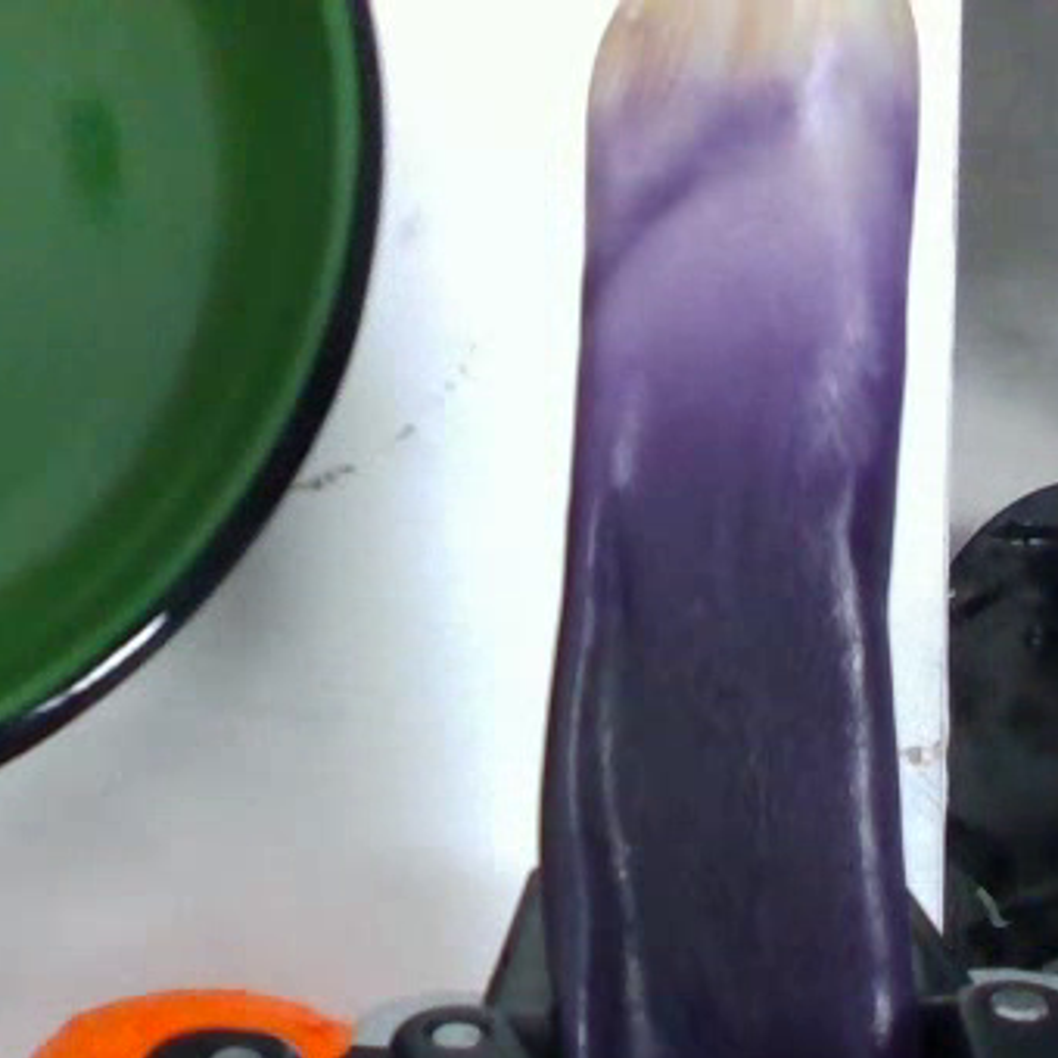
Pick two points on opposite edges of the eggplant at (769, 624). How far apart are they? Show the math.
True size ≈ 2.8 cm
Edge pixels: (562, 629), (886, 622)
Apparent size = √((886 − 562)² + (629 − 622)²) = 324 px
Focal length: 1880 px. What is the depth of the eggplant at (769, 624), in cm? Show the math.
Depth = focal length × true size ÷ apparent size = 1880 × 2.8 ÷ 324 = 16.2 cm
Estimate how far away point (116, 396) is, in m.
0.300
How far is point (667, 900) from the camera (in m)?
0.156
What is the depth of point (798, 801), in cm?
15.7
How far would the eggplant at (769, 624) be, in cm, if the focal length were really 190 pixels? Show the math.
Depth = focal length × true size ÷ apparent size = 190 × 2.8 ÷ 324 = 1.6 cm
